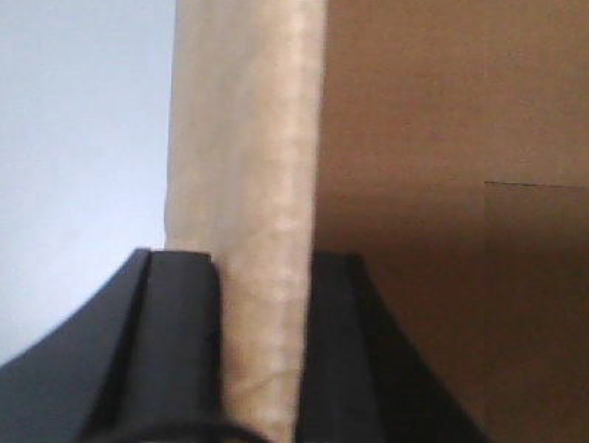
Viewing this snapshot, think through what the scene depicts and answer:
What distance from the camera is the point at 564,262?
1.188 ft

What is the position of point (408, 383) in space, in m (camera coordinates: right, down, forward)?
(0.013, 0.018, 0.088)

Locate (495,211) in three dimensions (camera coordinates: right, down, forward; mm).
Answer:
(94, -5, 356)

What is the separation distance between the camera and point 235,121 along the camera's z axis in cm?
10.8

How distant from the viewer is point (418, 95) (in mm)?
351

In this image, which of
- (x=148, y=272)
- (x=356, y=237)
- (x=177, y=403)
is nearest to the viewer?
(x=177, y=403)

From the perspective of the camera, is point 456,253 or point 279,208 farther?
point 456,253

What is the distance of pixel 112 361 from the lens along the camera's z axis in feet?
0.27

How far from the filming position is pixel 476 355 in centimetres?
35.3

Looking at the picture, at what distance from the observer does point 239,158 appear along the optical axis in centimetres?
10.2

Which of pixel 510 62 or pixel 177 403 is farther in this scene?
pixel 510 62

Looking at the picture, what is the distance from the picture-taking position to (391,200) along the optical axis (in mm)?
343

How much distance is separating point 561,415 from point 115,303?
312mm

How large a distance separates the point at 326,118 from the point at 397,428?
26.8cm

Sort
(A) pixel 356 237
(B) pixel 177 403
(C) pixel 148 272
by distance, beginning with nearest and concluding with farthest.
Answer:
(B) pixel 177 403 → (C) pixel 148 272 → (A) pixel 356 237

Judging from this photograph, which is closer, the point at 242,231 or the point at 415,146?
the point at 242,231

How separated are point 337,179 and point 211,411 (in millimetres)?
262

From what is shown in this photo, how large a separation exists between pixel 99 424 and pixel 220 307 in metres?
0.03

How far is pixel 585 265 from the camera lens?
366 millimetres

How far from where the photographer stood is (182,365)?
0.282ft

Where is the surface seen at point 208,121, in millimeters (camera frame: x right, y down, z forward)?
(-16, -19, 135)
